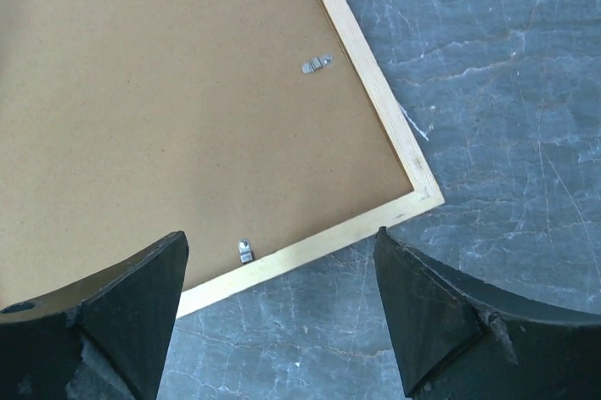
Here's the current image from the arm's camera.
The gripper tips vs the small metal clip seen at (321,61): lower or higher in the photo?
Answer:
Lower
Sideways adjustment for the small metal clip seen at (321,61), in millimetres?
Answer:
Right 29 millimetres
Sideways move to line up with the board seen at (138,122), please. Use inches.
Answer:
Left 4.1 inches
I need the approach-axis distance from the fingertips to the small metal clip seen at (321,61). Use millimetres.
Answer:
~165 millimetres
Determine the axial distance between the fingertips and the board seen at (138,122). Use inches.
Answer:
~5.2 inches
